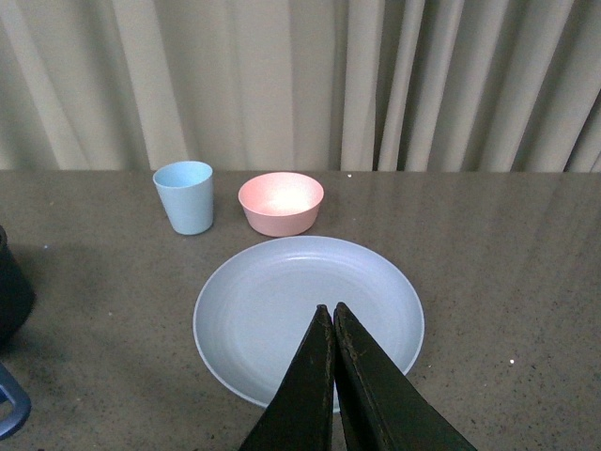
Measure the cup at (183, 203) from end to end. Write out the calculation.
Actual size: about 10.4 cm
Endpoints: (183, 162), (183, 234)
Size in pixels = 234 - 162 = 72 px
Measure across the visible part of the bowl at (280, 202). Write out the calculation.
Actual size: about 11.1 cm
Endpoints: (241, 204), (319, 204)
Size in pixels = 319 - 241 = 78 px
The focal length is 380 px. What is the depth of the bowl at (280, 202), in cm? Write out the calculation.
Distance = focal length * actual size / size in pixels = 380 * 11.1 / 78 = 54.1 cm
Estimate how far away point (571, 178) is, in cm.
67.9
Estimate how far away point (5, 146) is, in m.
0.693
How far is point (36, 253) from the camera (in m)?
0.490
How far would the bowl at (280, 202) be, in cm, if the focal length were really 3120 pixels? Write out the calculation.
Distance = focal length * actual size / size in pixels = 3120 * 11.1 / 78 = 444.0 cm
